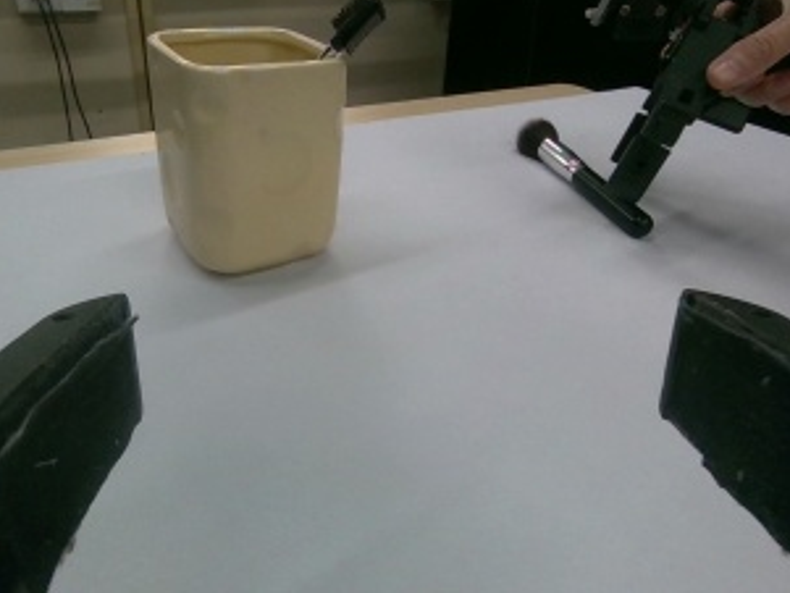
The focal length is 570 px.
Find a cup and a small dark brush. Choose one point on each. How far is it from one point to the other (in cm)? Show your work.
Cup: at (248, 148), depth ≈ 25.9 cm
Small dark brush: at (353, 24), depth ≈ 25.7 cm
Difference in the image plane ≈ 7.3 cm
Depth difference = 25.9 - 25.7 = 0.2 cm
Straight-line distance = √(difference in the image plane² + depth difference²) = √(7.3² + 0.2²) = 7.3 cm
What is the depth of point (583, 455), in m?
0.217
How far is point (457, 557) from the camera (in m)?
0.179
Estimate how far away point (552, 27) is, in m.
1.435
